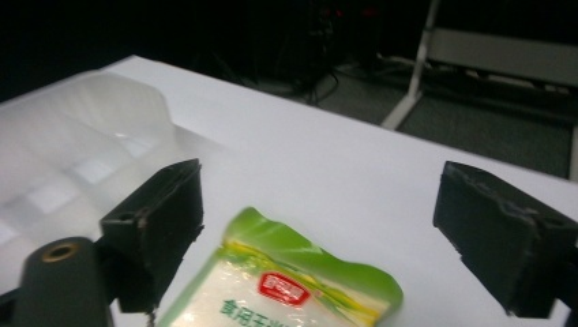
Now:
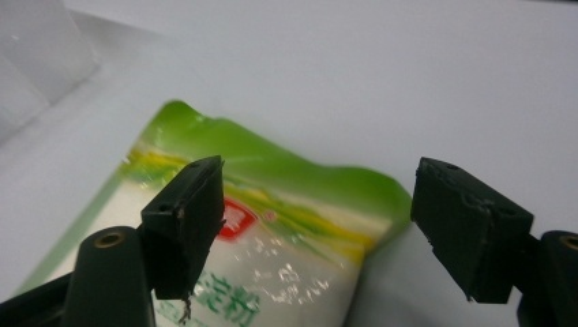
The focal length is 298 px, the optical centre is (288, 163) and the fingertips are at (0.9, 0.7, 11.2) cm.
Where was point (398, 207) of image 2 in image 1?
[393, 295]
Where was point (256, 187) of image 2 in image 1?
[308, 274]
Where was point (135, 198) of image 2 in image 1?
[229, 274]
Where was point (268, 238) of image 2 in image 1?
[319, 307]
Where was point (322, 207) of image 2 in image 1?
[347, 290]
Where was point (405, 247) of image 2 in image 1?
[399, 320]
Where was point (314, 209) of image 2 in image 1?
[343, 291]
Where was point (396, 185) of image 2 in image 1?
[392, 280]
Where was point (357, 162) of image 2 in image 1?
[367, 261]
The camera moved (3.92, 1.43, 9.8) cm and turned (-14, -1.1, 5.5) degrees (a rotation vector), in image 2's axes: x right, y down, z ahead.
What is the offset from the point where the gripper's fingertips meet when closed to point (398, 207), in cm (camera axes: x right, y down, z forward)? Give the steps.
Match in image 1: (393, 295)
Lens distortion: small
With the camera's turn undone = (393, 295) rotated by (14, 1.1, -5.5) degrees = (400, 206)
Parallax in x = 400 - 398 = 2 px, too small to triangulate
Depth ≈ 14.0 cm
Right of the camera = (x - centre x) × depth / focal length = (398 - 288) × 14.0 / 298 = 5.2 cm
Down from the camera = (y - centre y) × depth / focal length = (207 - 163) × 14.0 / 298 = 2.1 cm
Offset = (right, down, depth) - fingertips = (5.2, 2.1, 14.0) - (0.9, 0.7, 11.2) = (4.3, 1.4, 2.8) cm
Between the fingers? no
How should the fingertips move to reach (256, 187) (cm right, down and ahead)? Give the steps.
Match in image 1: (308, 274)
Lens distortion: small
With the camera's turn undone = (308, 274) rotated by (14, 1.1, -5.5) degrees = (319, 194)
Parallax in x = 319 - 256 = 63 px
Pixels from centre = 319 - 288 = 31 px
Depth = (focal length × move right - pixels from centre × move ahead) / parallax = (298 × 3.92 - 31 × 9.8) / 63 = (1168.16 - 303.8) / 63 = 864.36 / 63 = 13.7 cm
Right of the camera = (x - centre x) × depth / focal length = (256 - 288) × 13.7 / 298 = -1.5 cm
Down from the camera = (y - centre y) × depth / focal length = (187 - 163) × 13.7 / 298 = 1.1 cm
Offset = (right, down, depth) - fingertips = (-1.5, 1.1, 13.7) - (0.9, 0.7, 11.2) = (-2.4, 0.4, 2.5) cm
Between the fingers? no
